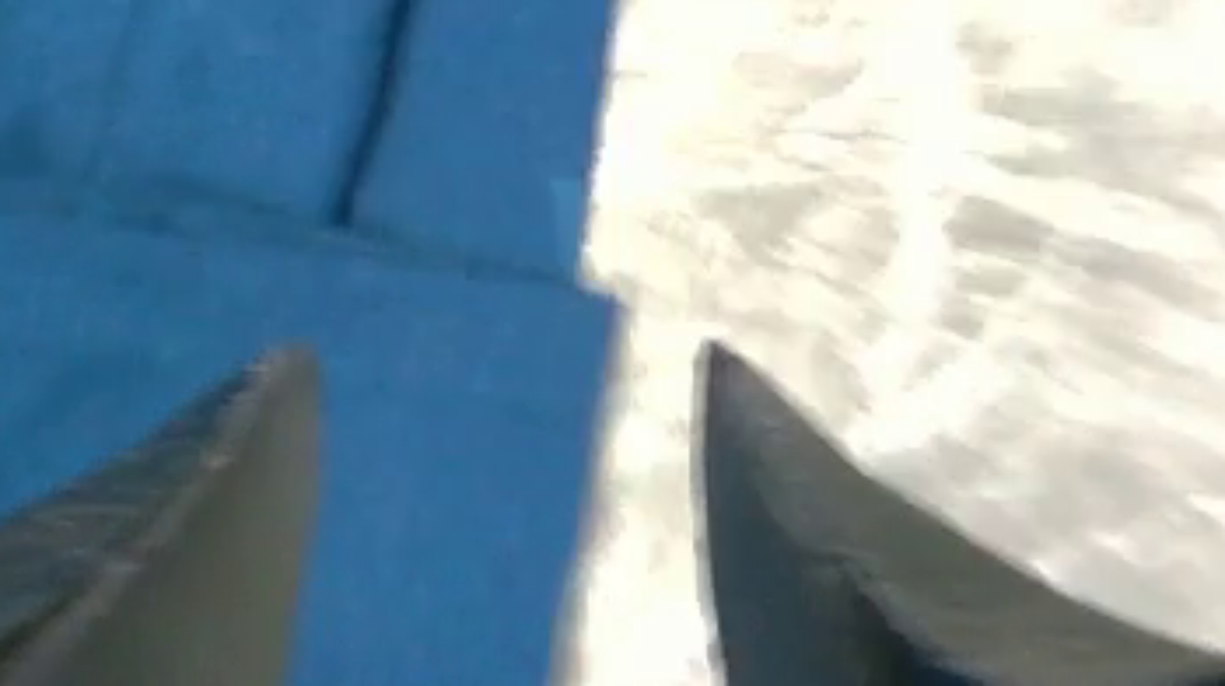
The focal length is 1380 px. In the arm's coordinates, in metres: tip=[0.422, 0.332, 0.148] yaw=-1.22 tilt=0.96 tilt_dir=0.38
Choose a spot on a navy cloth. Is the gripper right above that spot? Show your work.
Navy cloth: at (138, 29)
Spot straight below the gripper: (557, 360)
Gap right in the picture ≈ -0.088 m
Gap up in the picture ≈ 0.068 m
Picture right, in the arm's axes = (cos(yaw), sin(yaw)) = (cos(-1.22), sin(-1.22)) = (0.344, -0.939)
Picture up, in the arm's axes = (-sin(yaw), cos(yaw)) = (0.939, 0.344)
Move = gap right × picture right + gap up × picture up = -0.088 × (0.344, -0.939) + 0.068 × (0.939, 0.344) = (0.034, 0.106) m
Goal = tip + move = (0.422, 0.332) + (0.034, 0.106) = (0.456, 0.438) m
Distance to move = √(0.034² + 0.106²) = 0.111 m
Lined up (within 0.02 m)? 0.111 ≥ 0.02, so no
